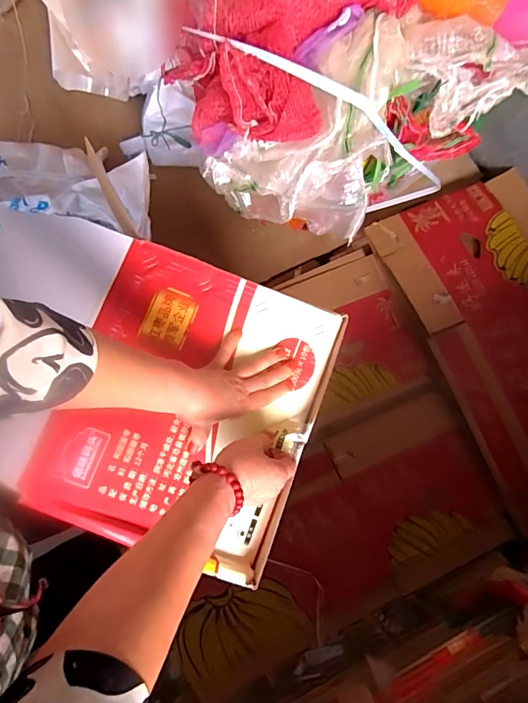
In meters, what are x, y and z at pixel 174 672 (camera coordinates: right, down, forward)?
(-0.224, 0.792, 1.076)

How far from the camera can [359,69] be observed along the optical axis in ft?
1.888

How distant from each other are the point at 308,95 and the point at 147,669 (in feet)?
2.043

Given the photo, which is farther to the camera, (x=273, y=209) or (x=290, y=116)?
(x=273, y=209)

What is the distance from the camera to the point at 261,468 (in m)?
0.414

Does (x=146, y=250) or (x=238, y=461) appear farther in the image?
(x=146, y=250)

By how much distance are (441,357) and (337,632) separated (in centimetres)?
61.4

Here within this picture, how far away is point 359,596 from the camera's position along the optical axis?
0.933 meters

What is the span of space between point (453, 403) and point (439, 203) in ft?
1.481

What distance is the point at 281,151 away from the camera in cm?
62.3

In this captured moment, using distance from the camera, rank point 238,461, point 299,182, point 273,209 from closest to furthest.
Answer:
1. point 238,461
2. point 299,182
3. point 273,209

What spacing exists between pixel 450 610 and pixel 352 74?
1004mm

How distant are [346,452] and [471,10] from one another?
2.611 ft

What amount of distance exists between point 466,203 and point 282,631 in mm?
996

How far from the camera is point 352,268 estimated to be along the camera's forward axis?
1001 millimetres

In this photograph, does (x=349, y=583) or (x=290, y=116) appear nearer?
(x=290, y=116)

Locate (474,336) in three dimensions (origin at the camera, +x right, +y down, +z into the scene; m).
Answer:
(0.443, -0.033, 0.930)

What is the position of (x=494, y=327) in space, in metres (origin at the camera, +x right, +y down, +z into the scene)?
(0.487, -0.052, 0.933)

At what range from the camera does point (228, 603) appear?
87.8 centimetres

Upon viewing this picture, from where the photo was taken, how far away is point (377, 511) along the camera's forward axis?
95.4cm

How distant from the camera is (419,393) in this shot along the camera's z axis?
955 millimetres

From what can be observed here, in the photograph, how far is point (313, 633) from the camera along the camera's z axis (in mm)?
893

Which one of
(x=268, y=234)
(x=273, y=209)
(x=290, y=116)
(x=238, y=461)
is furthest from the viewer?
(x=268, y=234)
